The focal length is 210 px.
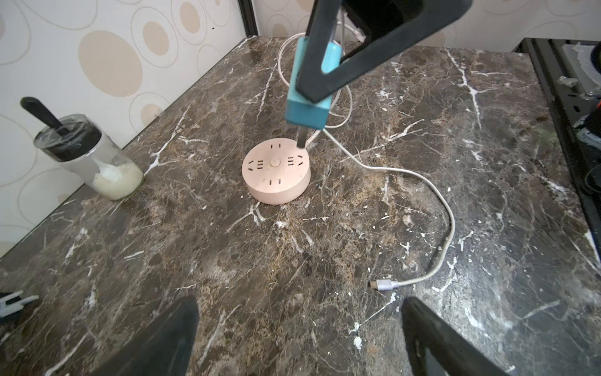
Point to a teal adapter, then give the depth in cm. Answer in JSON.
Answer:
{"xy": [307, 113], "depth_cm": 12.6}

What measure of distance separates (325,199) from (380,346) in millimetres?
165

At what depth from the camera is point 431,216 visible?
0.882ft

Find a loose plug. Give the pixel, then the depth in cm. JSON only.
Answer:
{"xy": [383, 285], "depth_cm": 23.1}

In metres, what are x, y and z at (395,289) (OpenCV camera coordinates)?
(0.106, 0.103, 0.228)

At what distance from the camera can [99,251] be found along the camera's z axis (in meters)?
0.292

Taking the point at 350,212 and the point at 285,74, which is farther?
the point at 285,74

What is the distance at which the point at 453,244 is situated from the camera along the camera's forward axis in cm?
24.8

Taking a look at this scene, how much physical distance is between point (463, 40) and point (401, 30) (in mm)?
612

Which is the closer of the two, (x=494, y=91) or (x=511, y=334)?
(x=511, y=334)

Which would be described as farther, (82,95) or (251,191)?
(82,95)

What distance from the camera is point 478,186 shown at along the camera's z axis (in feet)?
0.938

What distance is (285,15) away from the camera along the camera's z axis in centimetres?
64.5

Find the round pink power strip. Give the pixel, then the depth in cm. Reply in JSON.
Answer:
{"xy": [276, 171], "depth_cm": 30.0}

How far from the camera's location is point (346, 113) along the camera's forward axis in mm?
399

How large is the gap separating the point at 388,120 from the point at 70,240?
0.532 meters

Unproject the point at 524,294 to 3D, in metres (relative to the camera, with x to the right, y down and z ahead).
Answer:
(0.230, 0.102, 0.214)

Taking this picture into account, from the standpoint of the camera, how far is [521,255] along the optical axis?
0.767ft

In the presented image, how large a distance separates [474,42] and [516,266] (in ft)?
1.757

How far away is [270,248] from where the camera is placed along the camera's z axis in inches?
10.56
